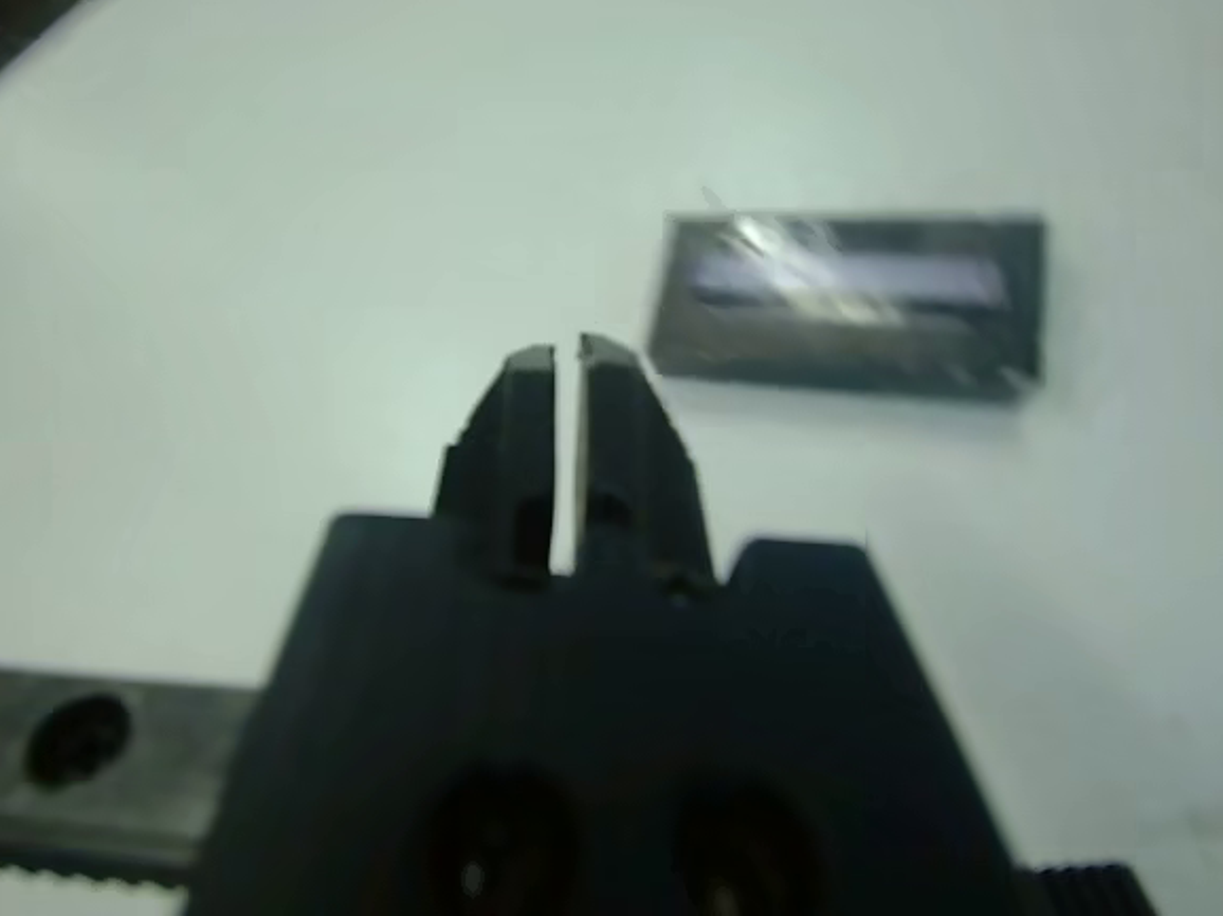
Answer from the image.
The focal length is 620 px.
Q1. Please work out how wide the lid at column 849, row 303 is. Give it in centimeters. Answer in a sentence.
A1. From the image, the width of the lid at column 849, row 303 is estimated at 5.5 cm.

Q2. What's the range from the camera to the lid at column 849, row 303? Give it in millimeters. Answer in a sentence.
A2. The camera is separated from the lid at column 849, row 303 by 193 mm.

